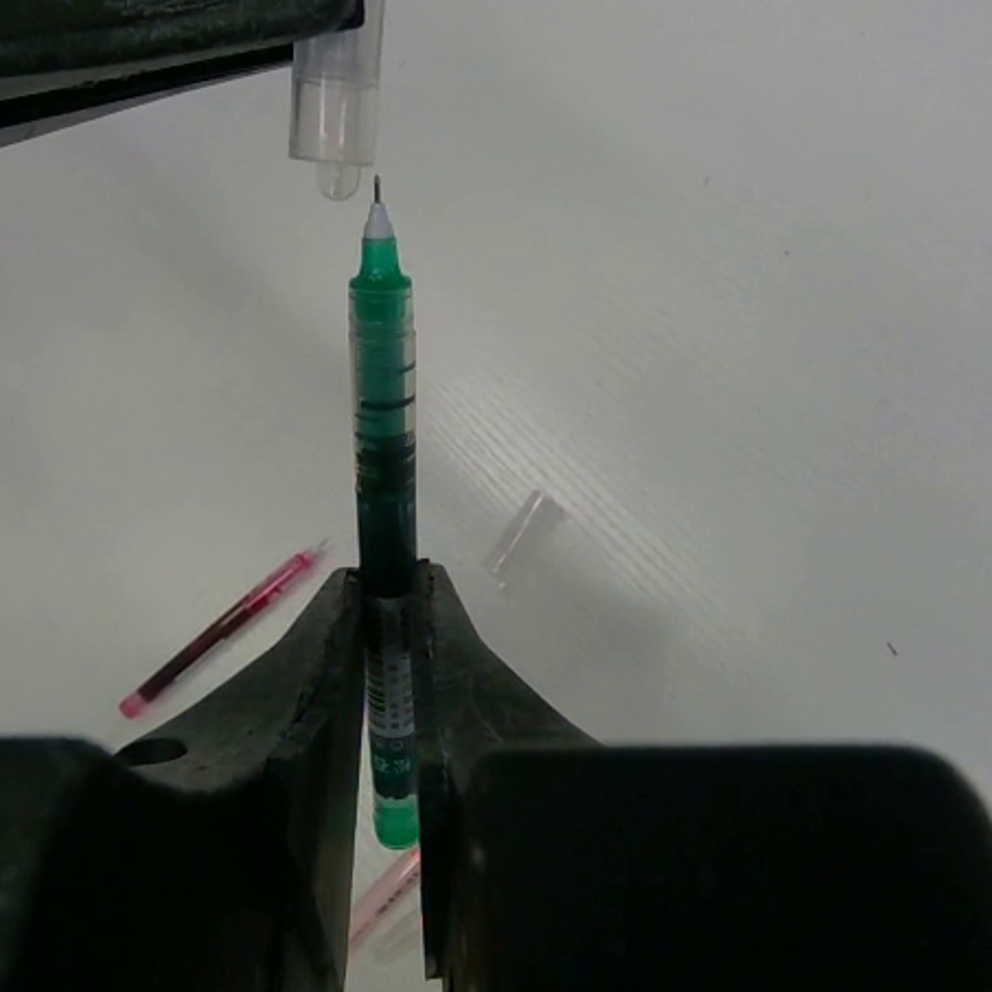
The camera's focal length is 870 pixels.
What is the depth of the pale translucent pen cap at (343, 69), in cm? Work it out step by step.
Real size: about 1.1 cm
Edges: (294, 66), (379, 72)
Size in pixels = sqrt((379 - 294)^2 + (72 - 66)^2) = 85 px
Distance = focal length * real size / size in pixels = 870 * 1.1 / 85 = 11.3 cm
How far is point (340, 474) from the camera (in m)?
0.398
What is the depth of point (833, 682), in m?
0.305
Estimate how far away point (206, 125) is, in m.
0.498
